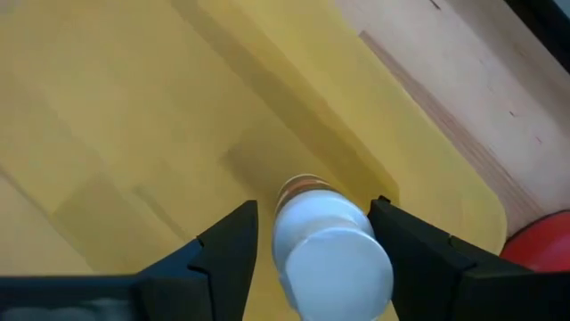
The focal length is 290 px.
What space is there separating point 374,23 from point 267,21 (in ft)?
0.200

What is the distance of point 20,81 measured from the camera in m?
0.162

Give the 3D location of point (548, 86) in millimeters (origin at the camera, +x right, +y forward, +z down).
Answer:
(150, 167, -43)

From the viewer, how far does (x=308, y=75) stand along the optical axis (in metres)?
0.165

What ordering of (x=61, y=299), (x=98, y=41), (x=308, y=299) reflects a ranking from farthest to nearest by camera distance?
1. (x=98, y=41)
2. (x=308, y=299)
3. (x=61, y=299)

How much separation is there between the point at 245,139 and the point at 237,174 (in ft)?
0.067

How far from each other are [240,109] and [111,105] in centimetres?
7.4

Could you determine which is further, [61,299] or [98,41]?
[98,41]

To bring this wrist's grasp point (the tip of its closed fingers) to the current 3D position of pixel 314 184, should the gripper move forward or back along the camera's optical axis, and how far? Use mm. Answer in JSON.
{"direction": "forward", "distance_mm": 19}

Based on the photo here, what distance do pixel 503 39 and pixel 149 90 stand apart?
206mm

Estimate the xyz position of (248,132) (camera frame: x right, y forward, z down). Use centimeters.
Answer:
(-2.5, 16.6, -1.7)

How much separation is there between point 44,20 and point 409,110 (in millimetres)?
213

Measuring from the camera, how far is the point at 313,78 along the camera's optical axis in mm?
165

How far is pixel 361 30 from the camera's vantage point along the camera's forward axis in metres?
0.164

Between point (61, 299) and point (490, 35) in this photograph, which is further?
point (490, 35)

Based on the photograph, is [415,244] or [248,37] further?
[248,37]

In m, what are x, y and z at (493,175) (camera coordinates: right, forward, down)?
(0.120, 0.170, 0.008)

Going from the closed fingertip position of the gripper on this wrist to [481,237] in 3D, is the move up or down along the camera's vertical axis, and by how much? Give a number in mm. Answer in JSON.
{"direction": "down", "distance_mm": 27}

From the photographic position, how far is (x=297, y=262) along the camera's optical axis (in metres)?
0.068

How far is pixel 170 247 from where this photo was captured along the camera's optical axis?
0.168 m

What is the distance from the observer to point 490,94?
0.549 feet

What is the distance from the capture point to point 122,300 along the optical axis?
0.113 feet

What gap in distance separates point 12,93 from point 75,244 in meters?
0.093

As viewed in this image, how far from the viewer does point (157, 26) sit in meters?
0.162

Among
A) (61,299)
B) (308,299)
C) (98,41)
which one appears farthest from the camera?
(98,41)

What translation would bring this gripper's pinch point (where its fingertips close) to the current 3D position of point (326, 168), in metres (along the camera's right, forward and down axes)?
(0.010, 0.058, -0.014)

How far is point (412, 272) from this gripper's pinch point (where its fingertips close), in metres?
0.042
